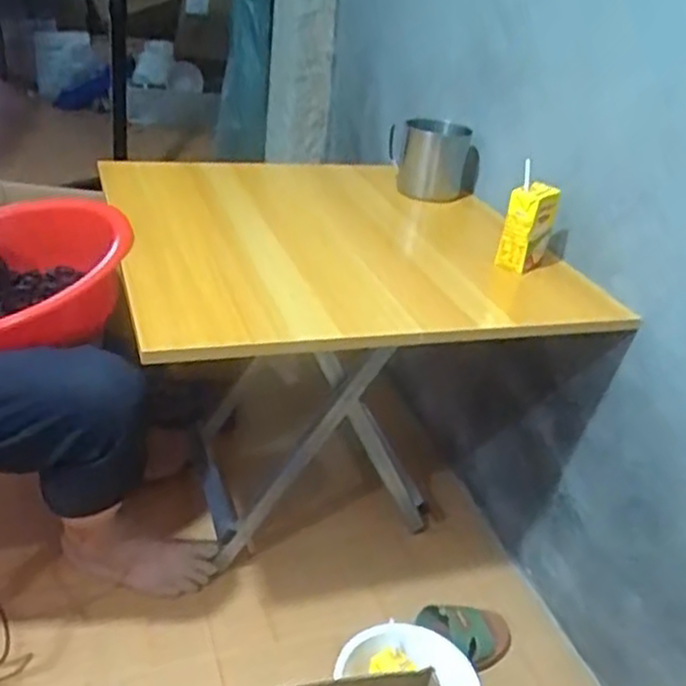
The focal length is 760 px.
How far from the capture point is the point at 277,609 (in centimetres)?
113.9

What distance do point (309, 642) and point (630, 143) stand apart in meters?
0.797

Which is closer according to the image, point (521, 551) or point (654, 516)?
point (654, 516)

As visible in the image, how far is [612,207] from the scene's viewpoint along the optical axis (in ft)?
3.216

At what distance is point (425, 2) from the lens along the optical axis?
51.25 inches

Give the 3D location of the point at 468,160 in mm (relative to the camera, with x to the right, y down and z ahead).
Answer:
(201, -293, 1231)

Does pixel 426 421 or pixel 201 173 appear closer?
pixel 201 173

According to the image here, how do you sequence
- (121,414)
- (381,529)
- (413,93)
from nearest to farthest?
1. (121,414)
2. (381,529)
3. (413,93)

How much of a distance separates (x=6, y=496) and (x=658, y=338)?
3.034ft

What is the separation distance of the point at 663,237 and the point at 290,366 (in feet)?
2.247

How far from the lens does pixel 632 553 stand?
3.314 feet

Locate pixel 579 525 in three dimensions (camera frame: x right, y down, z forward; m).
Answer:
(0.344, 0.265, 1.111)

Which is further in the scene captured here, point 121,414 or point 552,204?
point 552,204

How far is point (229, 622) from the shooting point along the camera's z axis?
43.48 inches

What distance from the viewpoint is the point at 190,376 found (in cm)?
137.3

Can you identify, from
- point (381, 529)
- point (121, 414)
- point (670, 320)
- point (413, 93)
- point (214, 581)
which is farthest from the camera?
point (413, 93)

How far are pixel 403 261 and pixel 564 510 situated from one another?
1.645 feet

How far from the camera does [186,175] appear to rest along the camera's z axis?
4.063 ft

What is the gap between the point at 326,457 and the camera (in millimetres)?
1458

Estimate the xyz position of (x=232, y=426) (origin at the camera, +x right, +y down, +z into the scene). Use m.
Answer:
(-0.207, 0.156, 1.429)

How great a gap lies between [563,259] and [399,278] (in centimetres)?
36.6

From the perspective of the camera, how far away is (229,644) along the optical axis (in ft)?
3.490

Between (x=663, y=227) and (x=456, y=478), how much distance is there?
2.246 ft
